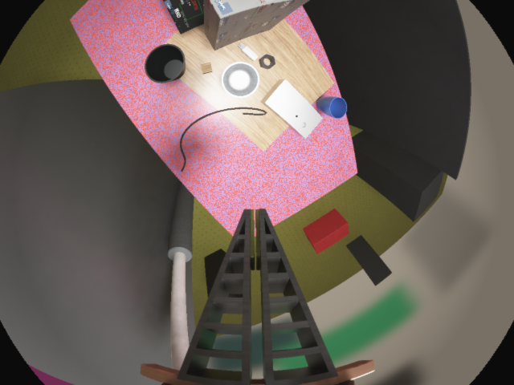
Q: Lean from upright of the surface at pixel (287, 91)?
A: Around 90°.
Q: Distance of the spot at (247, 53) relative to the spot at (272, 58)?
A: Around 6 centimetres.
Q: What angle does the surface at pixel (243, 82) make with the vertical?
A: Around 88°.
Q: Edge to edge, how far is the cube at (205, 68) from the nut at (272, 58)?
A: Around 11 centimetres.
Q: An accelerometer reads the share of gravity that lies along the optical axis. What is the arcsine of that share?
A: Around 54°.
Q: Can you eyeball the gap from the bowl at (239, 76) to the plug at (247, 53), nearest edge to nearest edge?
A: Around 2 centimetres.
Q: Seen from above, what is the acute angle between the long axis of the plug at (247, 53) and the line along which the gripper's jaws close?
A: Around 44°.
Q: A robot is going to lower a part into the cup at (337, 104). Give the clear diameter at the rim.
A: Around 5 centimetres.
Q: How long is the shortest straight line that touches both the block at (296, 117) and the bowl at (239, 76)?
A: Around 3 centimetres.
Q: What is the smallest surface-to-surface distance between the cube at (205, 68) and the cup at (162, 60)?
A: Around 3 centimetres.
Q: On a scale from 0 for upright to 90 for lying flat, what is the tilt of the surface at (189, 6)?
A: Around 43°.
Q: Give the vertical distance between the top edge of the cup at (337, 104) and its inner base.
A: Around 7 centimetres.
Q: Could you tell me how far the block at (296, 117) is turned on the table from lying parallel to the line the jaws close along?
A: Around 39°.
